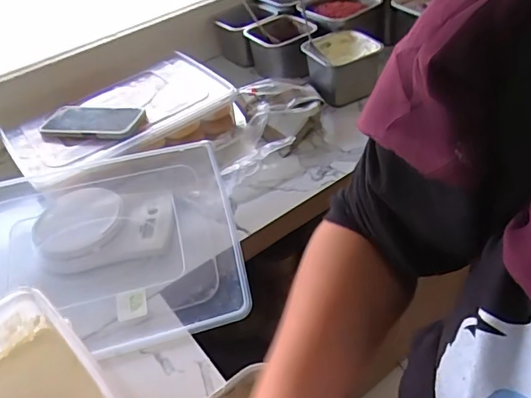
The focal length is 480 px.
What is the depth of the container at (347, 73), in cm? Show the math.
Edges: (300, 48), (384, 48)
Real size ≈ 15.4 cm
Apparent size = 384 - 300 = 84 px
Depth = focal length · real size / apparent size = 480 · 15.4 / 84 = 88.0 cm
